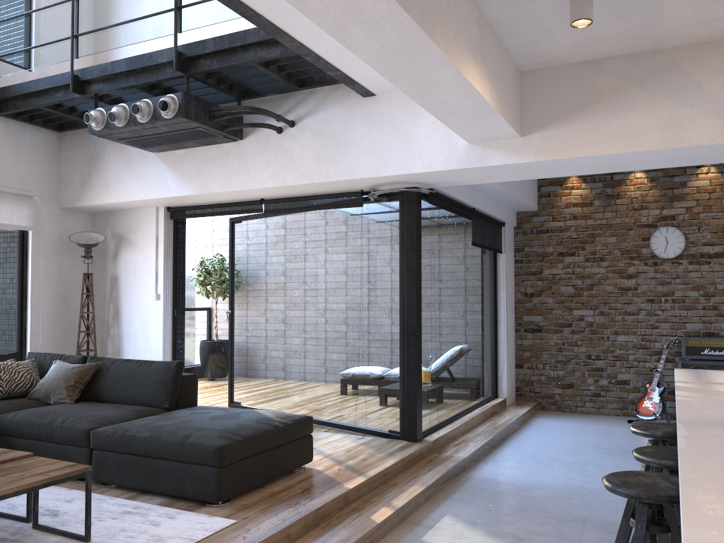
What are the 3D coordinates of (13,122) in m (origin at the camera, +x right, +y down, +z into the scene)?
(-3.21, -1.46, 5.77)

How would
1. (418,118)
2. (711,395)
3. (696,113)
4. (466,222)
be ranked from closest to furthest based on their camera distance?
(711,395), (696,113), (418,118), (466,222)

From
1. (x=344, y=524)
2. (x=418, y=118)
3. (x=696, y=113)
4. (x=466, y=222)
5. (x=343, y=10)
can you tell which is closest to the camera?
(x=343, y=10)

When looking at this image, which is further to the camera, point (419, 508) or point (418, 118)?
point (418, 118)

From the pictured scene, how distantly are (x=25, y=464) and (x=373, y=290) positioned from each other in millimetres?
3059

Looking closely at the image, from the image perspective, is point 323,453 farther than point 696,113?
Yes

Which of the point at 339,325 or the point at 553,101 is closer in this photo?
the point at 553,101

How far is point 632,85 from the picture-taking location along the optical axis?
154 inches

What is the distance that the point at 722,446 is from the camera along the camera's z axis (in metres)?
1.80

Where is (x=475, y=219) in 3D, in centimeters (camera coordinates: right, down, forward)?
(115, -63, 637)

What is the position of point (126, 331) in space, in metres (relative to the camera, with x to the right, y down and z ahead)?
(-2.36, 0.51, 6.28)

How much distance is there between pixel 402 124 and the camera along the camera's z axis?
4.58 metres

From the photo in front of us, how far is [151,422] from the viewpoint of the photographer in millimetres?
3912

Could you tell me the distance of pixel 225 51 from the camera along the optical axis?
4.46 metres

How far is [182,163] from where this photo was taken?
5502mm

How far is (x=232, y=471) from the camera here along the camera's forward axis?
3482 millimetres

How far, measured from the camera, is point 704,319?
684cm

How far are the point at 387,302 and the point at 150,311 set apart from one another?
2.46 meters

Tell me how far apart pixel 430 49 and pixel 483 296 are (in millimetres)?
4552

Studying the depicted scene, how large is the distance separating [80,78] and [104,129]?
51 cm

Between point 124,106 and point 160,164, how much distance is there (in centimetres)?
85

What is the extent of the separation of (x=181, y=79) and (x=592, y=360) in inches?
213

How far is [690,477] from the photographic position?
1486mm
